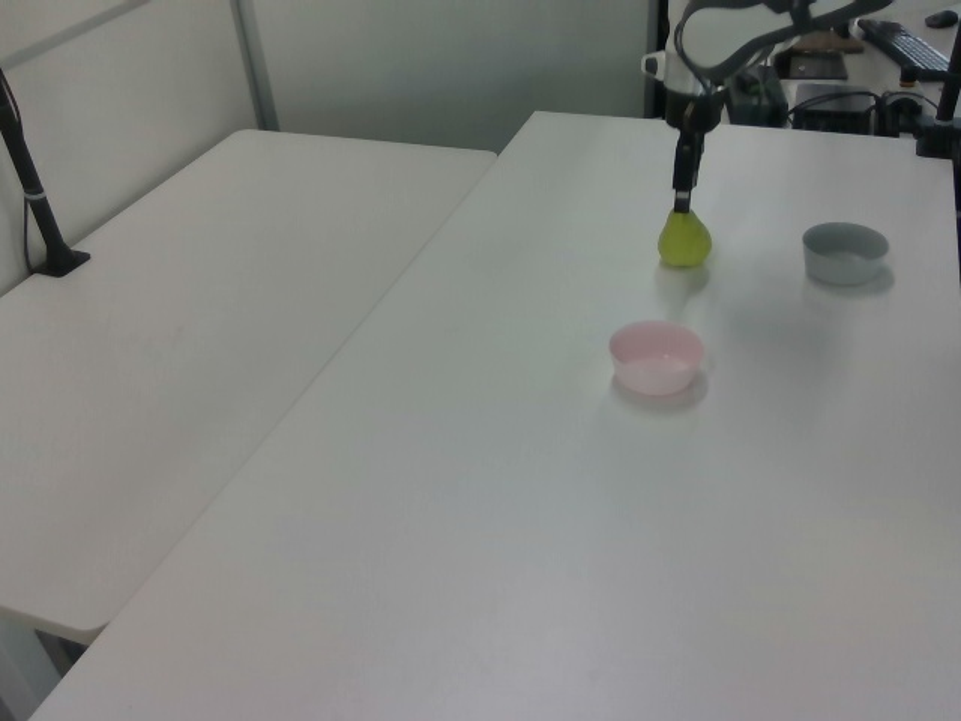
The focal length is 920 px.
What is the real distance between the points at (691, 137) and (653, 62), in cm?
11.6
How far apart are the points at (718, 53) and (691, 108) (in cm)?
17.3
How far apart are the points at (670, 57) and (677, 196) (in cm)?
18.6
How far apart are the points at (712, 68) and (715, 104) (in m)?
0.163
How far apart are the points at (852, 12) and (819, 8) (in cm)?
3.4
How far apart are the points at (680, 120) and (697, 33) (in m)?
0.191
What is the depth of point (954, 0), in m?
0.938
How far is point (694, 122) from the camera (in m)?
1.234
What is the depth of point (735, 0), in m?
1.026
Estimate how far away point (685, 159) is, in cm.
123.3
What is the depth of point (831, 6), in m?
0.963
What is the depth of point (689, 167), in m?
1.236
